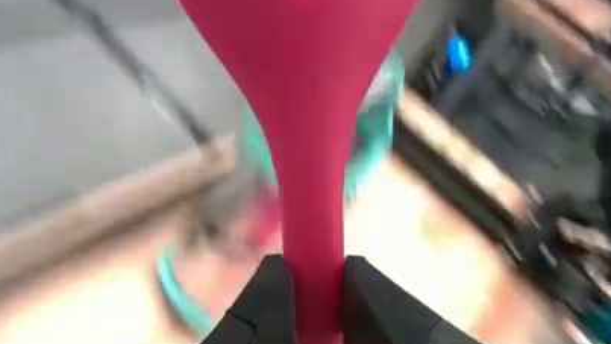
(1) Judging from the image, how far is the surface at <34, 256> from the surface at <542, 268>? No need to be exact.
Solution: 65 centimetres
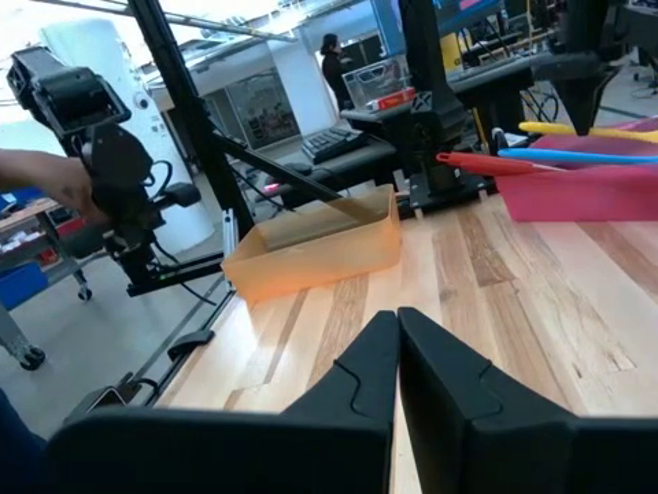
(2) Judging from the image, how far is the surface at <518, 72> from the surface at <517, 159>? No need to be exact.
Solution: 61 centimetres
